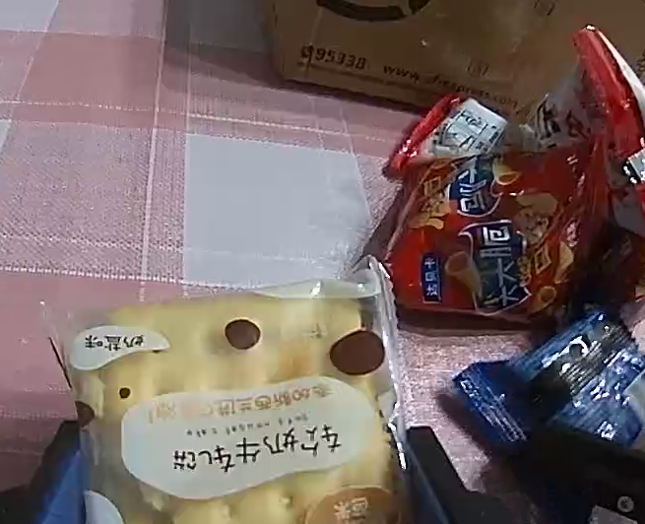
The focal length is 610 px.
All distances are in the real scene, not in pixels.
A straight line from the spot at <261, 493> to the spot at <152, 345> would be 0.038 m long.
A straight line from the spot at <433, 160> to the spot at <149, 250> would be 0.142 m long.
A straight line from the spot at <42, 402> to the spot at <395, 258> would be 0.136 m long.
